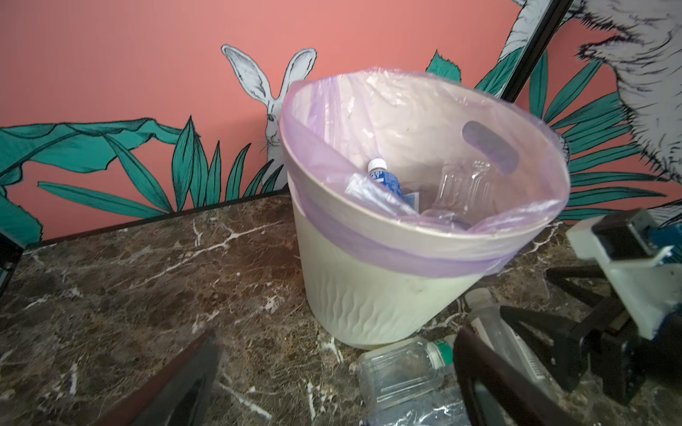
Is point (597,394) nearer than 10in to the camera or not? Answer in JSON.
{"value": false}
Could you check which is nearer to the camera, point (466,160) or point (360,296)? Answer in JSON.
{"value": "point (360,296)"}
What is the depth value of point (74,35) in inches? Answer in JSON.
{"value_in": 12.6}
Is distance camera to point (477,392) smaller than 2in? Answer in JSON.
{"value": false}
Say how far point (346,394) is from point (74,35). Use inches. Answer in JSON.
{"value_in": 23.2}
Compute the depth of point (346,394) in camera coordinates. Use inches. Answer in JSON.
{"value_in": 13.1}
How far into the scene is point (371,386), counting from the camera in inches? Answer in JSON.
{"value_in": 11.6}
